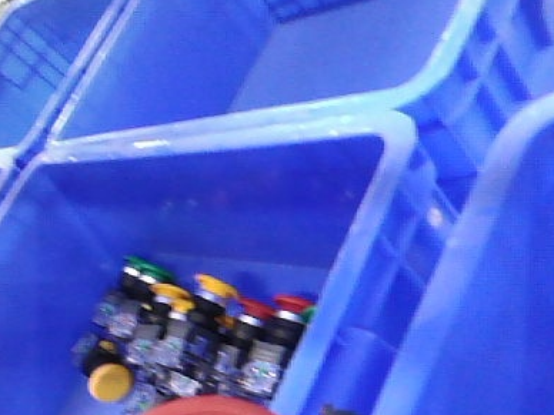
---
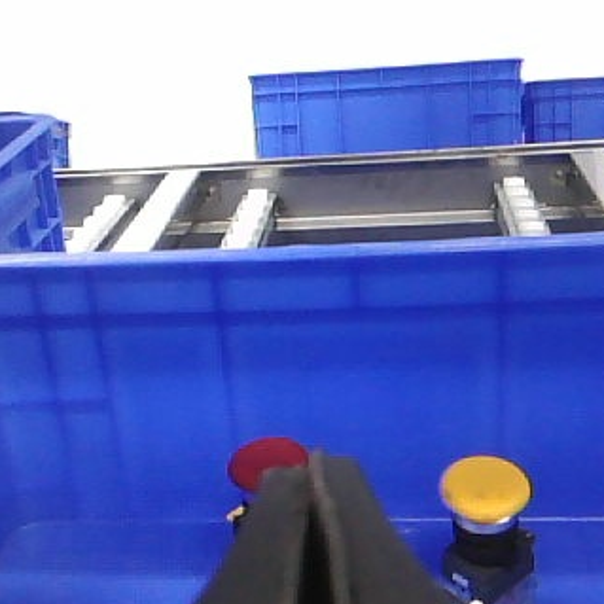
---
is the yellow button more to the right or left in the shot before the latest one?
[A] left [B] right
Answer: [A]
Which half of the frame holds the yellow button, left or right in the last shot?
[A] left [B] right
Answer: [B]
